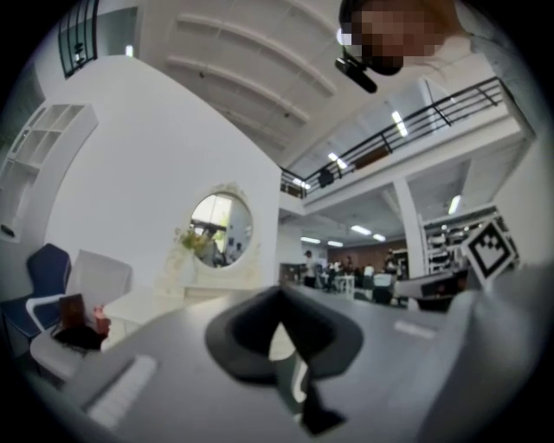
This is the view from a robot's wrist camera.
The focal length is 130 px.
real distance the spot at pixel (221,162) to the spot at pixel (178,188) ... 38.9 centimeters
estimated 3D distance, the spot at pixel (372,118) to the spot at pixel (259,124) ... 412.4 centimeters
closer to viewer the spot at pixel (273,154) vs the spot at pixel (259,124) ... the spot at pixel (259,124)
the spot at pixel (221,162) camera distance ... 94.7 centimeters
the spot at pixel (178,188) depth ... 73.9 centimeters
